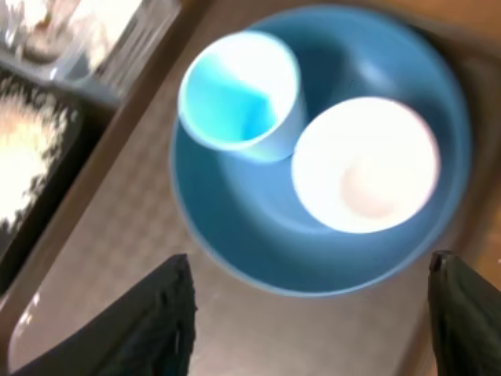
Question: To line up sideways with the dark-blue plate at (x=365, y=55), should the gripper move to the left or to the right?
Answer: right

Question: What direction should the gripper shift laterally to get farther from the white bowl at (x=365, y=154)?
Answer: left

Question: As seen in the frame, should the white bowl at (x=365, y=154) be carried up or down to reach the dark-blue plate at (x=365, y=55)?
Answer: up

